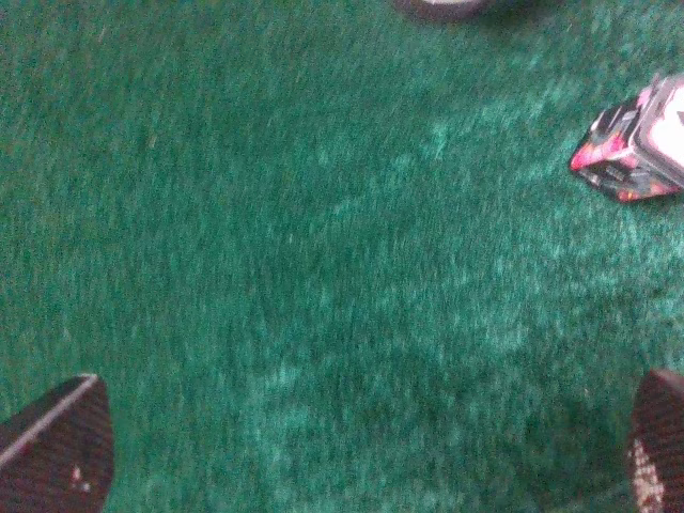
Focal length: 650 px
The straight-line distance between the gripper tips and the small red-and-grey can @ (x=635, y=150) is 26 cm.
